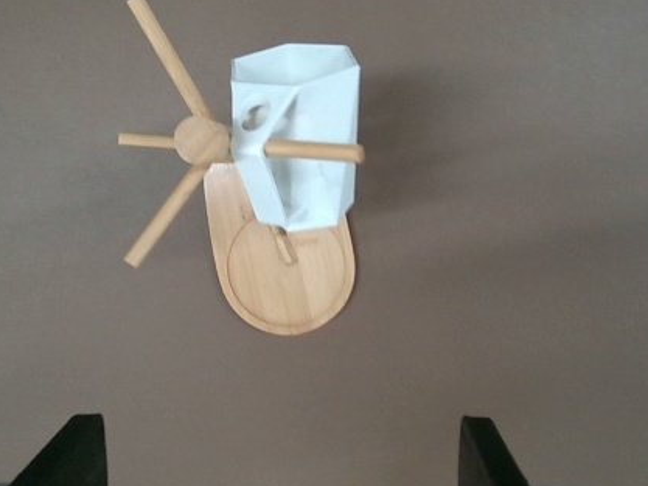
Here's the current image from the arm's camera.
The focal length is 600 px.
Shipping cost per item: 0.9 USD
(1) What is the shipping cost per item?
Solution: 0.9 USD
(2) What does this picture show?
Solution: A white faceted mug hangs on a wooden stand with several pegs, on a plain surface, with two dark gripper fingers at the bottom edge.
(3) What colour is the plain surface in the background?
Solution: Brownish grey
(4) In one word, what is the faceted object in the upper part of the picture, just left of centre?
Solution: Mug
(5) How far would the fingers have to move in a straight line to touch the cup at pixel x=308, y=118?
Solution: About 21.2 centimeters
